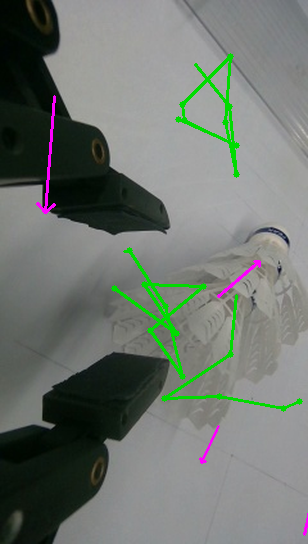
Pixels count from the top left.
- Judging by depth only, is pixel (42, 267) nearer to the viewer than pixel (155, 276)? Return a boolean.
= True
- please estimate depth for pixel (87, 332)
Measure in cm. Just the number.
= 13
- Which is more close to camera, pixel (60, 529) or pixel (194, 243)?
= pixel (60, 529)
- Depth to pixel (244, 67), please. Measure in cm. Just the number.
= 22
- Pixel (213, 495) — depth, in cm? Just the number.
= 15
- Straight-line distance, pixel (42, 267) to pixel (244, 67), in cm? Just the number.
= 23
